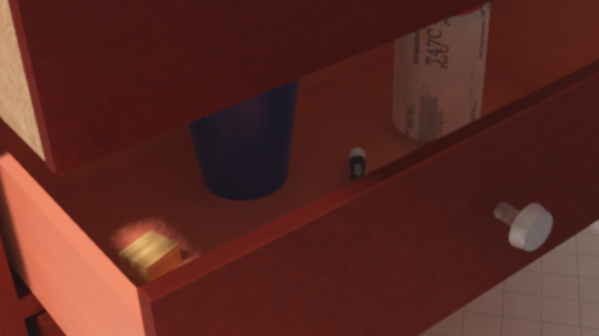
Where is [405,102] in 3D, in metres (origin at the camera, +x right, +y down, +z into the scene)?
(0.081, -0.050, 0.668)

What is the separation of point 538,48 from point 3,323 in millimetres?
465

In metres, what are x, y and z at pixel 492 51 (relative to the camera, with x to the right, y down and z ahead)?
(0.169, -0.102, 0.765)

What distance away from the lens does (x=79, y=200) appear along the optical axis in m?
0.635

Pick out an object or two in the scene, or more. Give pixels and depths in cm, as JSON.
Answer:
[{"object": "block", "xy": [149, 257], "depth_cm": 55.6}, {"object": "jar", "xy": [441, 75], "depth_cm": 64.1}]

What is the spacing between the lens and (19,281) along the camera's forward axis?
22.33 inches

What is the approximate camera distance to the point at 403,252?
0.466 meters

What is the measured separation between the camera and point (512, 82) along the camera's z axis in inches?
29.83

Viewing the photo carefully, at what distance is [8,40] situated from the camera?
39.4cm

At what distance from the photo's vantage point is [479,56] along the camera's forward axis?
644 mm

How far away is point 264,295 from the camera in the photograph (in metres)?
0.409

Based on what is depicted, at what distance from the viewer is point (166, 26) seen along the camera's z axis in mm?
408
